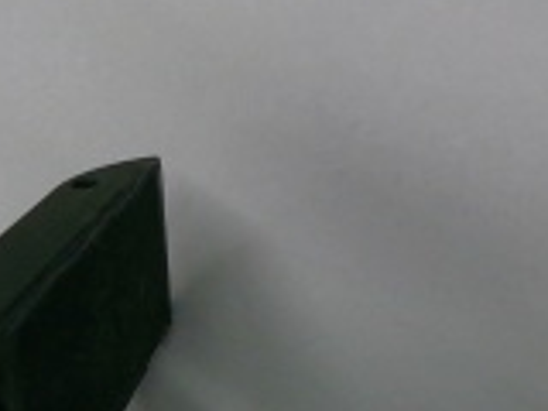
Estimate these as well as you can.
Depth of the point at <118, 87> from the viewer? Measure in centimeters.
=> The depth is 12.2 centimeters.
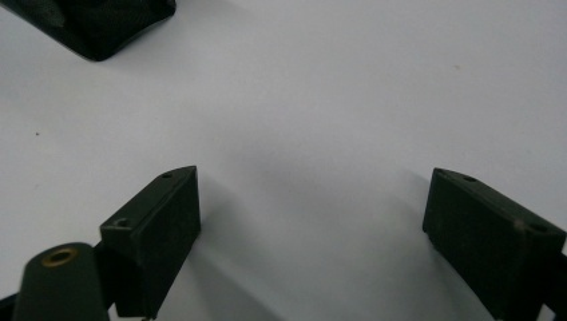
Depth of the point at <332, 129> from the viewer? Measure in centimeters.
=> The depth is 12.1 centimeters.
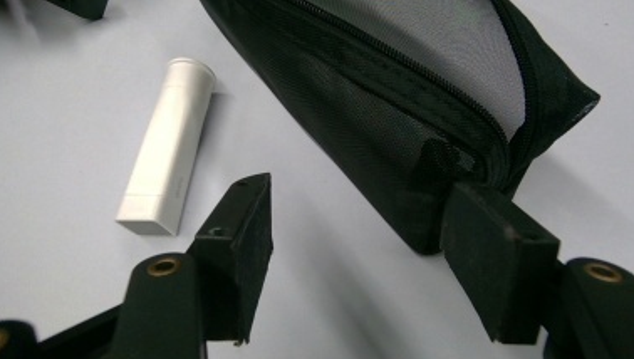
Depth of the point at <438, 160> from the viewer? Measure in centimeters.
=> The depth is 9.4 centimeters.
